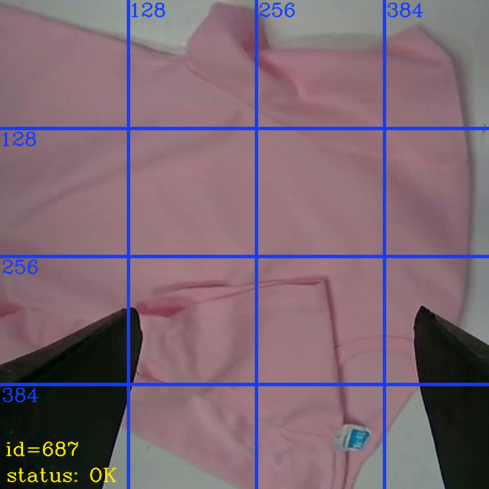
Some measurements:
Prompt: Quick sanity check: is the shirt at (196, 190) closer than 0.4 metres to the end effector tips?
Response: yes

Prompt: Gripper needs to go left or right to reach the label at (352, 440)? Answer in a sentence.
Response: The label at (352, 440) lies to the gripper's right.

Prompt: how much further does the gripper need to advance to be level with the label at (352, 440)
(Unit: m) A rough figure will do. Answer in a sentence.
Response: Depth-wise, along the approach, the label at (352, 440) lies in front of the fingers by 0.06 metres.

